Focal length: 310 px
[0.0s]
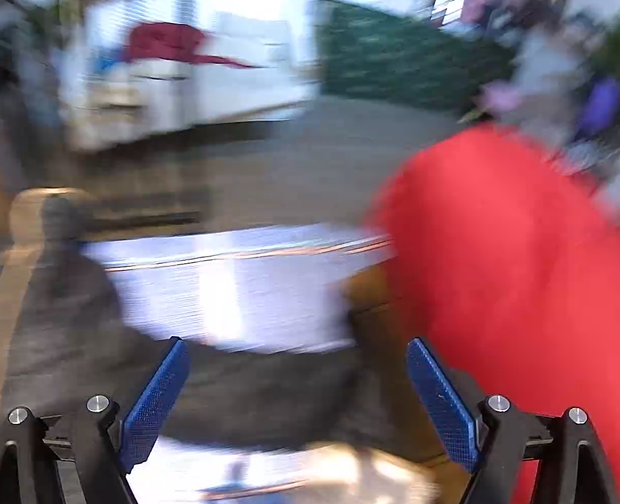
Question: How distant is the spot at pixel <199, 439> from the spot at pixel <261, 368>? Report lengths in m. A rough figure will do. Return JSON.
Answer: {"value_m": 0.11}

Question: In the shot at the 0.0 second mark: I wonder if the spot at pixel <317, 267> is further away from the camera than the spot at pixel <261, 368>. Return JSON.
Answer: {"value": true}

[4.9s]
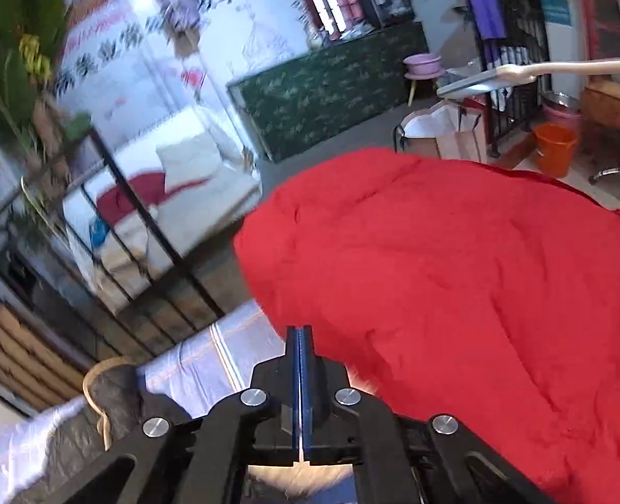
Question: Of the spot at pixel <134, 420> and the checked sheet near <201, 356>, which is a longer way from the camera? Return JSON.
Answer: {"value": "checked sheet near <201, 356>"}

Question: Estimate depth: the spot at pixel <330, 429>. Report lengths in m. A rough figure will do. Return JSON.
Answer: {"value_m": 0.07}

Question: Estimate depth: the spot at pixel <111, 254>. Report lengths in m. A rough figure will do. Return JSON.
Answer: {"value_m": 1.36}

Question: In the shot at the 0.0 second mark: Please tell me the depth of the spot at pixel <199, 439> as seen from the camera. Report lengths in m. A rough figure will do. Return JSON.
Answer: {"value_m": 0.27}

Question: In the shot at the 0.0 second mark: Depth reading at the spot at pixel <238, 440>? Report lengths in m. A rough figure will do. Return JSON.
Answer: {"value_m": 0.27}

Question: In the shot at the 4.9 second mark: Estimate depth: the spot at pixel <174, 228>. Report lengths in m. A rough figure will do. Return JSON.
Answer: {"value_m": 1.48}

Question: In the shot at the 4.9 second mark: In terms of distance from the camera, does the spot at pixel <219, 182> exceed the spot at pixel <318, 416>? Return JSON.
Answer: {"value": true}

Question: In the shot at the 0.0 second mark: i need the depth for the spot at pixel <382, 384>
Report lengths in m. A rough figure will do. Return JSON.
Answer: {"value_m": 0.33}

